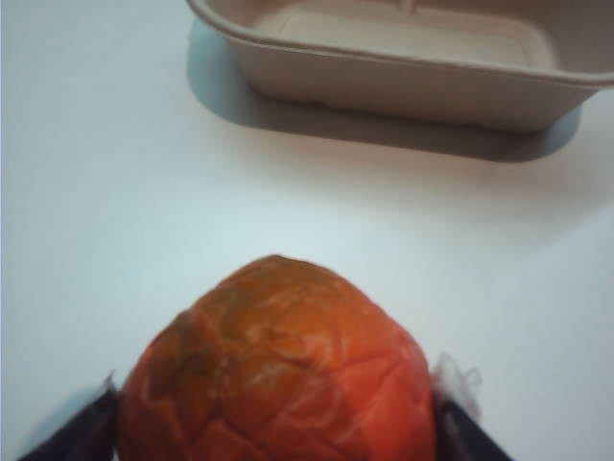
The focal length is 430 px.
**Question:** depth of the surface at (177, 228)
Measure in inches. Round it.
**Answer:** 7

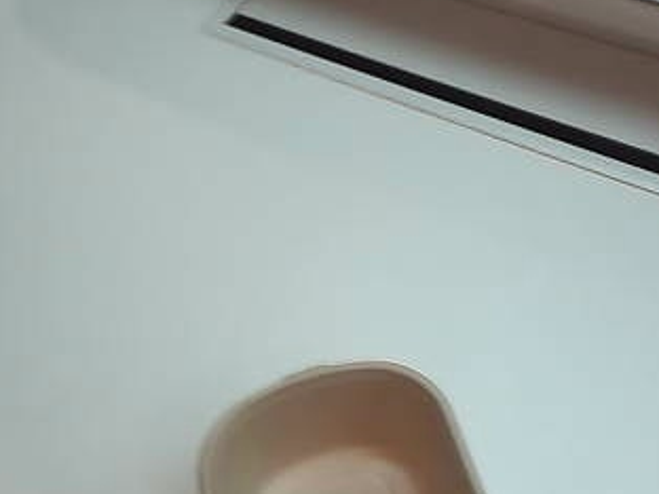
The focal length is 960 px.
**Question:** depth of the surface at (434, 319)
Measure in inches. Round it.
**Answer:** 20

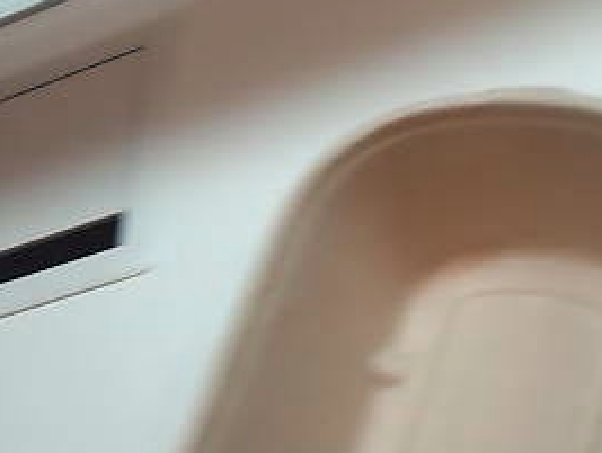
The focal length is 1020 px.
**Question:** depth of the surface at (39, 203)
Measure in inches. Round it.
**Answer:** 15

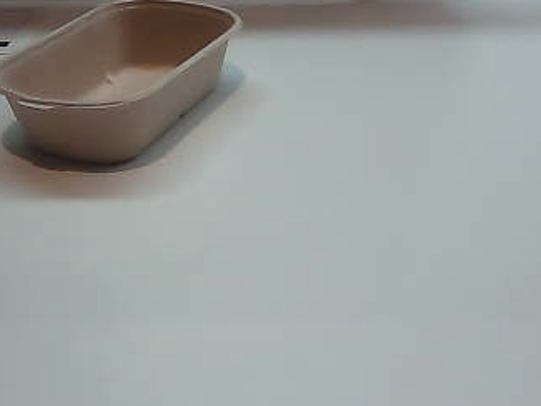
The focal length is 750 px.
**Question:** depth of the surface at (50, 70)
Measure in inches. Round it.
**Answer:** 20

